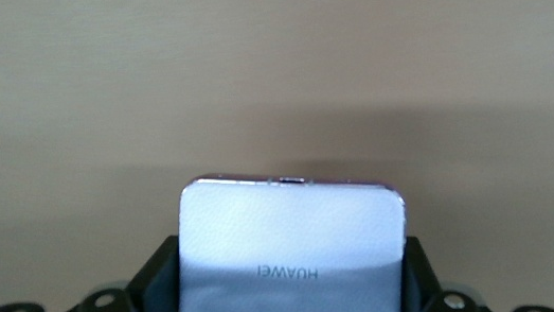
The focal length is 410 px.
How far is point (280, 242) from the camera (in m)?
0.135
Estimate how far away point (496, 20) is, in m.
0.233
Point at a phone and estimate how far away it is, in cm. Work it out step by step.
Position in the image: (291, 260)
Edge pixels: (180, 265), (400, 267)
Size in pixels = √((400 - 180)² + (267 - 265)²) = 220 px
Actual size ≈ 7.3 cm
Depth = focal length · actual size / size in pixels = 410 · 7.3 / 220 = 13.6 cm
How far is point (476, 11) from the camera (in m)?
0.232
